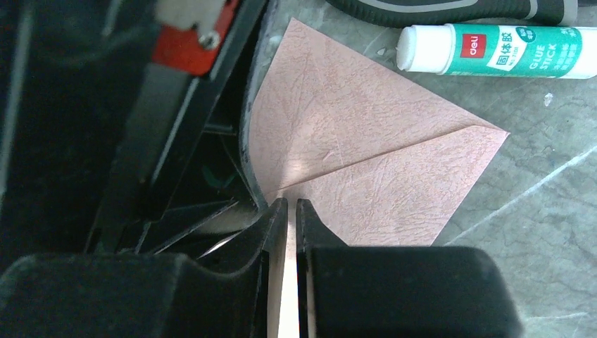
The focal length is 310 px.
- approach-axis distance from the fingertips to the glue stick near (450, 49): 1.1 inches.
- fingertips → the small white cap near (424, 51): 3.5 inches.
- L/R of the glue stick near (450, 49) w.r.t. gripper: Right.
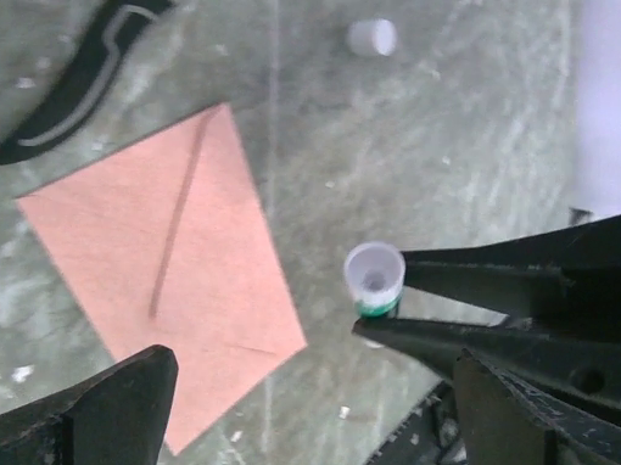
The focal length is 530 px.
- approach-axis distance from the fingertips to the small white cylinder near (371, 39): 9.0 inches.
- L/R of the small white cylinder near (371, 39) w.r.t. gripper: Right.
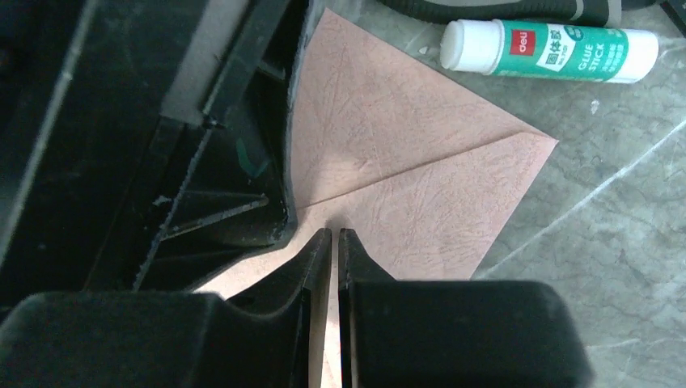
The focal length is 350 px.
- approach-axis distance from the fingertips to the glue stick near (498, 48): 1.5 inches.
- L/R of the glue stick near (498, 48) w.r.t. gripper: Right.
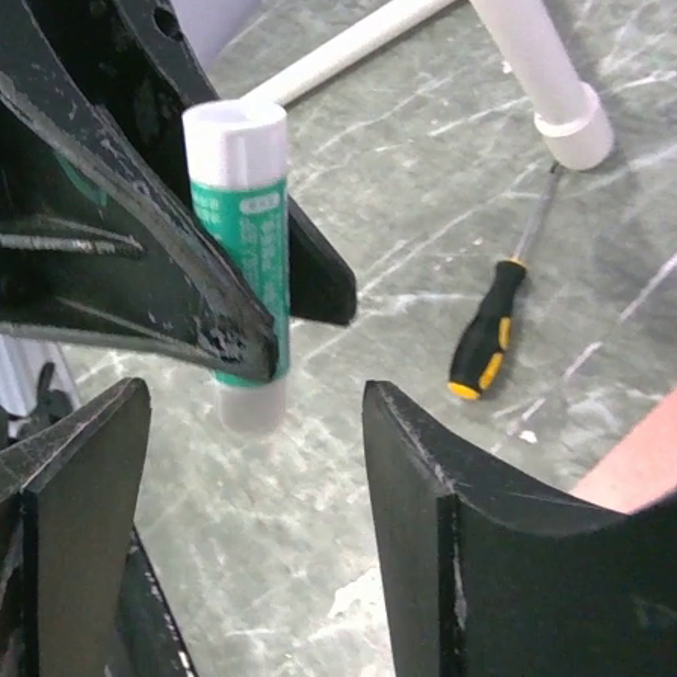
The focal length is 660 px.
- approach-axis distance from the fingertips to the small white cylinder near (531, 38): 8.5 inches.
- L/R of the small white cylinder near (531, 38) w.r.t. gripper: Right.
